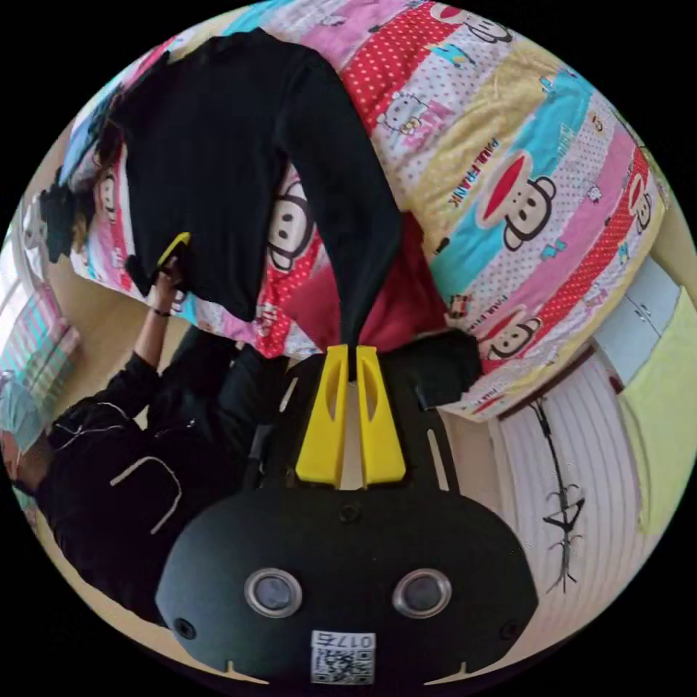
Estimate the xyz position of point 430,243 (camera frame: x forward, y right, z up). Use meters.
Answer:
(0.361, 0.168, 0.229)

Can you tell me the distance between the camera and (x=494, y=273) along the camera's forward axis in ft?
1.216

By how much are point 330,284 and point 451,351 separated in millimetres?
348

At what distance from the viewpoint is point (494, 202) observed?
0.266m

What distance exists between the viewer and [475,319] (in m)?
0.466

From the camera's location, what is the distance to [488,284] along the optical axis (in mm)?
394

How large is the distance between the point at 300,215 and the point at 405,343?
14.47 inches

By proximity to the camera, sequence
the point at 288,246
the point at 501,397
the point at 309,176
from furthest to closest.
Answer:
the point at 501,397, the point at 288,246, the point at 309,176

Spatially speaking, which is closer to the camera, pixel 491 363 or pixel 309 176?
pixel 309 176

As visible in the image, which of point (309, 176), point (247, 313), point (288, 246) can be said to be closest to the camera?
point (309, 176)

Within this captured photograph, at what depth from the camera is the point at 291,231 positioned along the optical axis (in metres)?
0.366

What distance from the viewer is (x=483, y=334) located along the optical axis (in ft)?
1.620

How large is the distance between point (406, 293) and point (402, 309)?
3.6 cm

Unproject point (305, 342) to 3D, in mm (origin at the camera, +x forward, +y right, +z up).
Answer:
(586, -125, 40)

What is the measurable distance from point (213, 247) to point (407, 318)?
485 millimetres

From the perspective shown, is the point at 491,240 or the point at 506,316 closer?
the point at 491,240

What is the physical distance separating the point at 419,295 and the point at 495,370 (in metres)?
0.422

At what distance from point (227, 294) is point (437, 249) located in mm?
515

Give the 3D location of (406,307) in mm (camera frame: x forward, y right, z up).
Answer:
(419, 127, 104)

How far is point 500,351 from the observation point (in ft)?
1.708

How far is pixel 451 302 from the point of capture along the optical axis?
44.8 centimetres

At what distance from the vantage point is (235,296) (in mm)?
470
